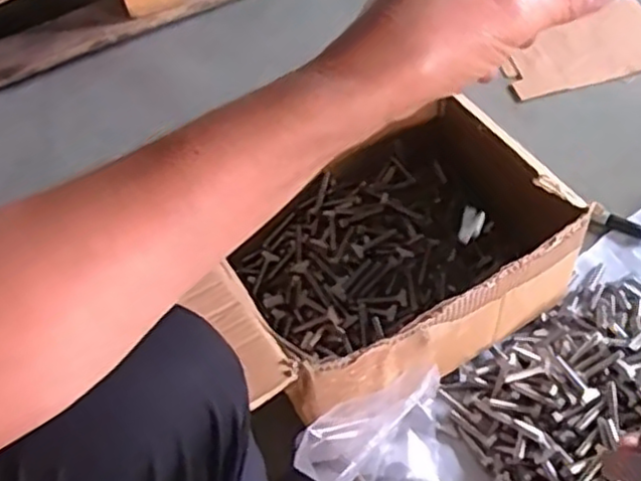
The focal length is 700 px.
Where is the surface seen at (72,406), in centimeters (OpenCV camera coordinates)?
(-9.3, 6.2, 27.7)

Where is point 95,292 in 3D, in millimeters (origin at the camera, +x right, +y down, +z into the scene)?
(-79, 18, 256)

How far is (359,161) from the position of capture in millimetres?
825

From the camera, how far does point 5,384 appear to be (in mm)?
255

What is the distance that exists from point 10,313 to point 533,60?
91.3cm

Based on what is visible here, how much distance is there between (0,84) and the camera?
1.086 meters

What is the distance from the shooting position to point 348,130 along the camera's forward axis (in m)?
0.260

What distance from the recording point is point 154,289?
0.862 feet

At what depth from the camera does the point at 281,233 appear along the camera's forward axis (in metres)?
0.812

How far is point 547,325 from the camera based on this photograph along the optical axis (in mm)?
785

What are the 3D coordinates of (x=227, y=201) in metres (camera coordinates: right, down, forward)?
(-0.033, -0.015, 0.263)

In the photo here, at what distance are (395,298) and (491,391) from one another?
0.142 meters

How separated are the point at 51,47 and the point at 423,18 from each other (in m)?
0.994

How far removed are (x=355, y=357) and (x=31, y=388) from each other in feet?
1.229

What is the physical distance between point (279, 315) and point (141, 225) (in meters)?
0.529

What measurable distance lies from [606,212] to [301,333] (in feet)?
1.352

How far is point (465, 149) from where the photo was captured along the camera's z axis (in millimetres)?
820

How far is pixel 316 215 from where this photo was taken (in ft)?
2.620
